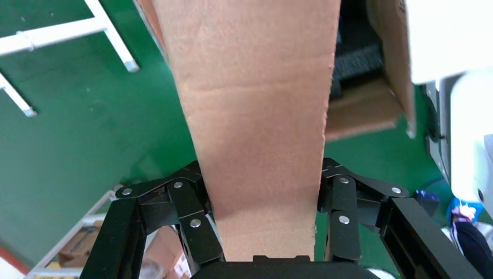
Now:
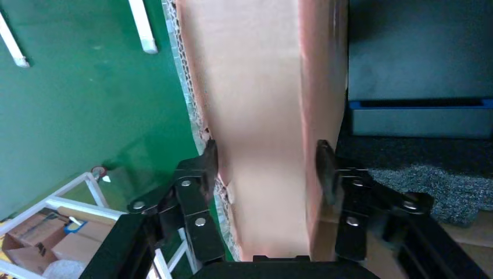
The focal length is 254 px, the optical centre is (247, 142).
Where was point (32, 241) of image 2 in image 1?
[81, 251]
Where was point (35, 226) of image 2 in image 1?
[80, 241]
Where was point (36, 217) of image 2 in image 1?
[79, 234]
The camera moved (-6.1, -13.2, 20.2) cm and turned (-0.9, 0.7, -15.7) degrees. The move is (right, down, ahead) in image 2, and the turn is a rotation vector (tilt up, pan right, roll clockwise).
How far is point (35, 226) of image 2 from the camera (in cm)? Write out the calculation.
Match in image 1: (80, 241)
Lens distortion: small
Without the rotation = (80, 241) rotated by (0.9, -0.7, 15.7) degrees = (56, 188)
Shift in y = 188 - 226 = -38 px
Pixels from centre = 188 - 142 = 46 px
Depth = (focal length * move down - pixels from centre * move ahead) / shift = (254 * (-13.2) - 46 * 20.2) / (-38) = (-3352.8 - 929.2) / (-38) = -4282 / (-38) = 112.7 cm
